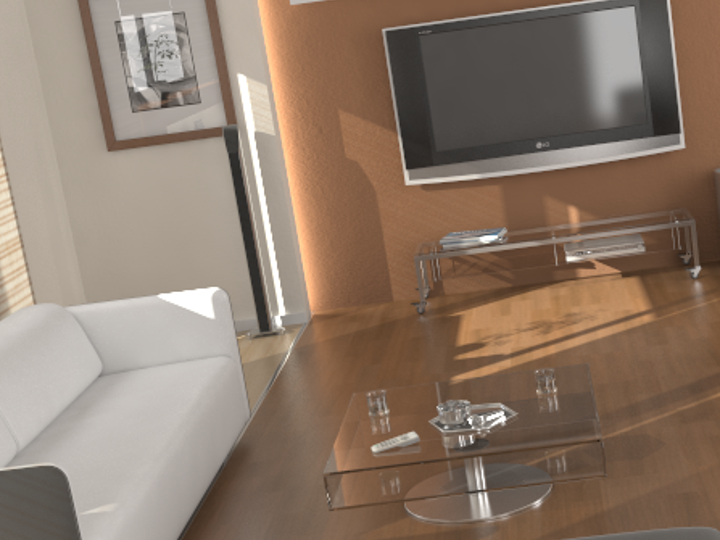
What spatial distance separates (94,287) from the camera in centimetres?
830

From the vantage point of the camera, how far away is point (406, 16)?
26.4 ft

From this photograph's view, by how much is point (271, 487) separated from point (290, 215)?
292 cm

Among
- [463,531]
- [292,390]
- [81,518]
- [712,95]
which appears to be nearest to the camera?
[81,518]

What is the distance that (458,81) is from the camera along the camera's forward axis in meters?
7.99

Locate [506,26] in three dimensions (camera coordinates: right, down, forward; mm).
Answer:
(812, -1344, 7901)

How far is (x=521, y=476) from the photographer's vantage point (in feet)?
15.1

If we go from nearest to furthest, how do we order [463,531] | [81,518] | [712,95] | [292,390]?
[81,518]
[463,531]
[292,390]
[712,95]

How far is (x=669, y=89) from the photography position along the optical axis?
7868 mm

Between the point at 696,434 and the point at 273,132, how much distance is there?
11.6ft

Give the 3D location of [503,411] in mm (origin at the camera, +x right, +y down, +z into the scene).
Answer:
(491, 486, 4861)

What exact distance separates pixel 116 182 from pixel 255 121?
2.81ft

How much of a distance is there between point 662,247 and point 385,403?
3.18m

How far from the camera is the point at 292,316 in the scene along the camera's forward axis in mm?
8182

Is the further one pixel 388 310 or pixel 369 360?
pixel 388 310

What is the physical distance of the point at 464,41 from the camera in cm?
794

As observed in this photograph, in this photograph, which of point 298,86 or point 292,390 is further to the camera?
point 298,86

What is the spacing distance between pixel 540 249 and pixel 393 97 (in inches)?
47.6

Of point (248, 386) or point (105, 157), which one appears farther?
point (105, 157)

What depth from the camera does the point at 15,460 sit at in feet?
16.6

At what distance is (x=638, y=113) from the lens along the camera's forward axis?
7918mm

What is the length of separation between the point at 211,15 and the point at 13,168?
4.41 ft

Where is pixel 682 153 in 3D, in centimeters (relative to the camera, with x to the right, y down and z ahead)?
(183, -66, 803)
